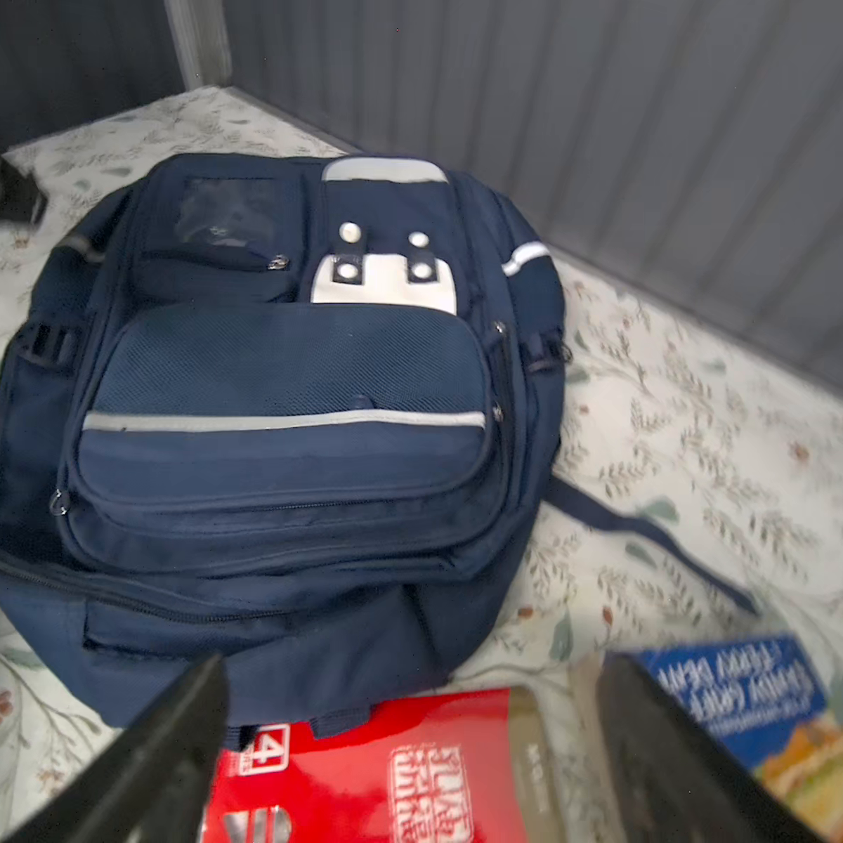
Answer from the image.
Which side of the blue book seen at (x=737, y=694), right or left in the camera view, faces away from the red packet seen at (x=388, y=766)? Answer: Right.
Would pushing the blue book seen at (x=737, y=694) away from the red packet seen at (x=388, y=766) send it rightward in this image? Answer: Yes.
